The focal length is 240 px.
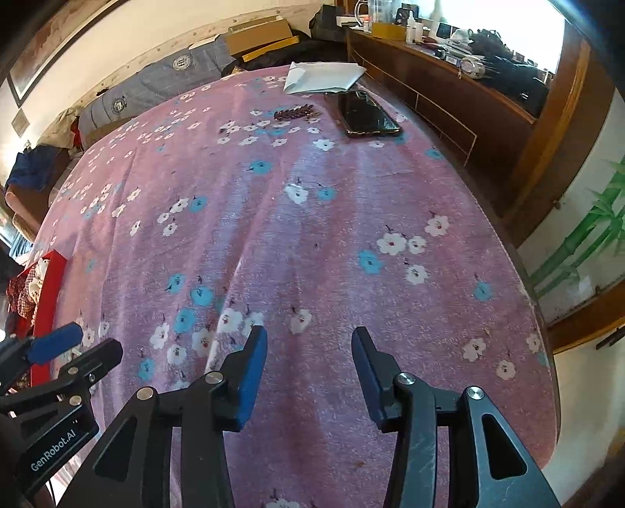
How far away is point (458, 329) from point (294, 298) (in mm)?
133

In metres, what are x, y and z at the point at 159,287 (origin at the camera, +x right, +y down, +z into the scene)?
(-0.145, 0.018, 0.201)

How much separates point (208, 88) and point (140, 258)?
0.526 metres

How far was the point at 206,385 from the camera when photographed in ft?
0.232

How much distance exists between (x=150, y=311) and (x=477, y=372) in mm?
287

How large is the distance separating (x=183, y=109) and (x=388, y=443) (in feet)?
2.214

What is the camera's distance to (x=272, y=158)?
0.268 m

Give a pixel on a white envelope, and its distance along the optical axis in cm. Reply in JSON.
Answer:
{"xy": [322, 78], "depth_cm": 37.7}

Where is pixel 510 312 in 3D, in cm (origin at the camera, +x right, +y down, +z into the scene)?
(17.6, 3.7, 15.2)

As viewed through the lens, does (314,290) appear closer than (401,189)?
Yes

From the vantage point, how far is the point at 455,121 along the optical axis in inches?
14.15

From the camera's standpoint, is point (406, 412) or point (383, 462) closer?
point (406, 412)

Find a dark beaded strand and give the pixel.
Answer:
(295, 112)

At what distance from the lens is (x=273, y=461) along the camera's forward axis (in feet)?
0.417

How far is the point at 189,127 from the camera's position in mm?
357

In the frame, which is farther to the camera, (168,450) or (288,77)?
(288,77)

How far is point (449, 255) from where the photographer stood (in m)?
0.187

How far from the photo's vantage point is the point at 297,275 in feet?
0.633

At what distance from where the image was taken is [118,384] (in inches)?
6.12

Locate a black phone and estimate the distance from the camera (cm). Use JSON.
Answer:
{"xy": [367, 115], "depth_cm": 29.7}
